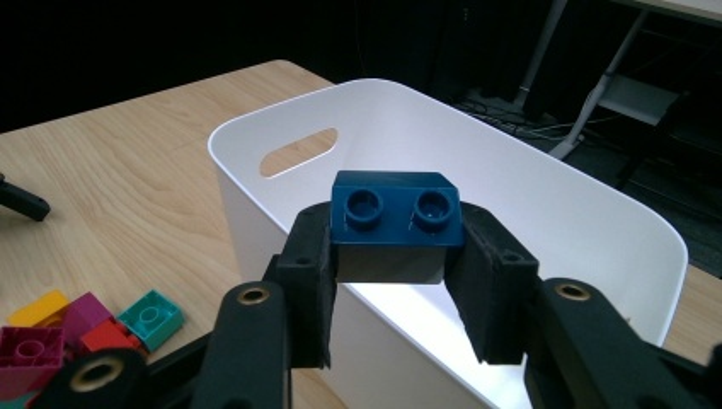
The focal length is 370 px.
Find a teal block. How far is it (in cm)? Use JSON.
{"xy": [152, 319], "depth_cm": 27.3}
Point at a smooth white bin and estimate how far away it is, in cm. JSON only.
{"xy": [600, 241], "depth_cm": 25.2}
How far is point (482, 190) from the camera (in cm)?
30.4
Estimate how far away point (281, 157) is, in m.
0.471
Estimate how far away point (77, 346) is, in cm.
25.5
